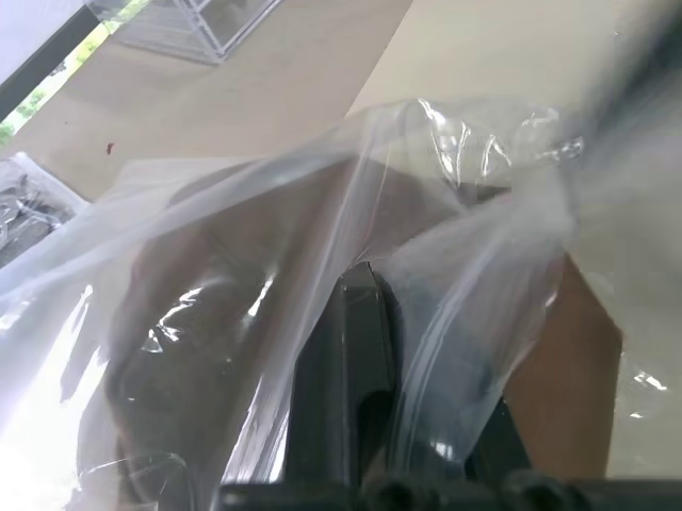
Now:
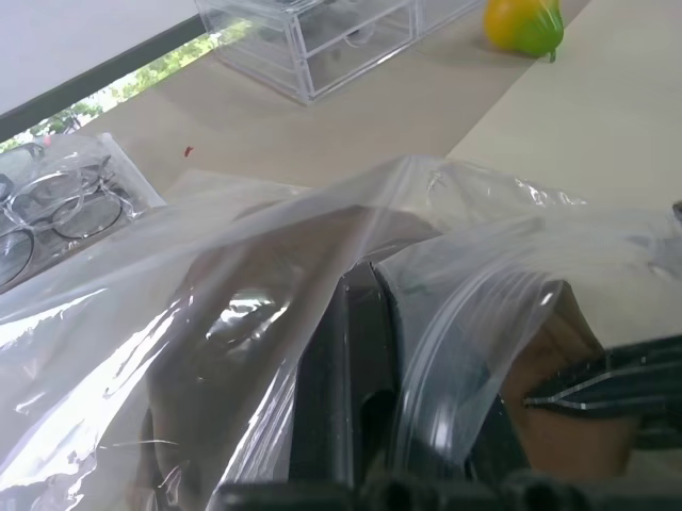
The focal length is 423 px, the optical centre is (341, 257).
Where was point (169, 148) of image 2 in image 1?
[90, 150]
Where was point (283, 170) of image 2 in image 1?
[209, 138]
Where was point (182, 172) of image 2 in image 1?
[108, 171]
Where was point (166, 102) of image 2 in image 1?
[76, 104]
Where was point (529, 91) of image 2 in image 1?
out of view
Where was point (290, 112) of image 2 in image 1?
[202, 76]
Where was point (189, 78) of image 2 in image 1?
[92, 71]
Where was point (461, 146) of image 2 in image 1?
[384, 59]
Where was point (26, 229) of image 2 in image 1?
out of view
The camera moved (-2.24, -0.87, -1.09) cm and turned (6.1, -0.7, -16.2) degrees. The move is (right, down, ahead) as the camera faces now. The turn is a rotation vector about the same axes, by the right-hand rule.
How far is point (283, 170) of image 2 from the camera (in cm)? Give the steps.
Match in image 1: (209, 138)
Lens distortion: small
Without the rotation = (209, 138) rotated by (-6.1, 0.7, 16.2) degrees = (249, 155)
Disparity in x = 249 - 283 = -34 px
Pixels from centre = 249 - 341 = -92 px
Depth = (focal length * move right - pixels from centre * move ahead) / disparity = (423 * (-2.24) - (-92) * (-1.09)) / (-34) = (-947.52 - 100.28) / (-34) = -1047.8 / (-34) = 30.8 cm
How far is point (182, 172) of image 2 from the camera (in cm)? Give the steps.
Match in image 1: (108, 171)
Lens distortion: small
Without the rotation = (108, 171) rotated by (-6.1, 0.7, 16.2) degrees = (146, 158)
Disparity in x = 146 - 182 = -36 px
Pixels from centre = 146 - 341 = -195 px
Depth = (focal length * move right - pixels from centre * move ahead) / disparity = (423 * (-2.24) - (-195) * (-1.09)) / (-36) = (-947.52 - 212.55) / (-36) = -1160.07 / (-36) = 32.2 cm
